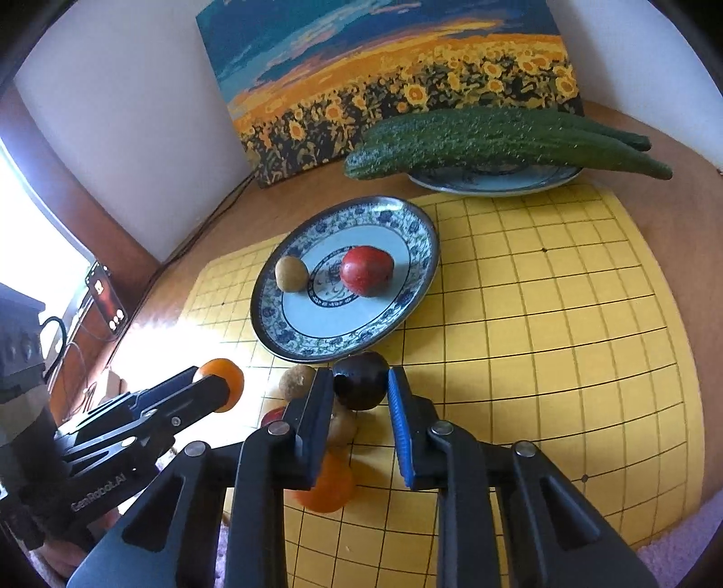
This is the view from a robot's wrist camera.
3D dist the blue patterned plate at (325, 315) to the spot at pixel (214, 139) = 45.5 centimeters
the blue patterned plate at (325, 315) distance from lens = 18.8 centimeters
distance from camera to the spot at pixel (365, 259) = 16.4 centimeters
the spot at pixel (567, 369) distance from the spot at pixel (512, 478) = 7.9 centimeters
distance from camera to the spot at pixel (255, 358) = 19.9 centimeters
